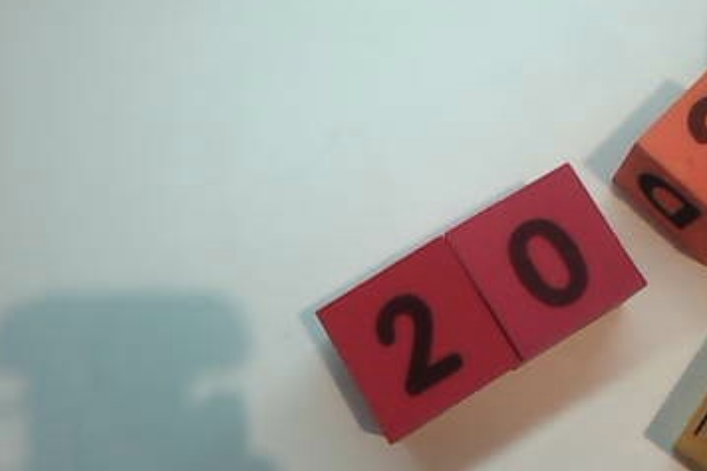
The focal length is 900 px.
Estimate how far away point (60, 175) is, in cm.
36.8
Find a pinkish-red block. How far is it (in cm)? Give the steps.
Pixel: (543, 257)
Opposite edges: (508, 197), (585, 322)
Size in pixels = sqrt((585 - 508)^2 + (322 - 197)^2) = 147 px
True size: about 4.9 cm
Distance from the camera = focal length * true size / size in pixels = 900 * 4.9 / 147 = 30.0 cm
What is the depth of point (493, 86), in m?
0.376
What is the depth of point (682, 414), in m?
0.339
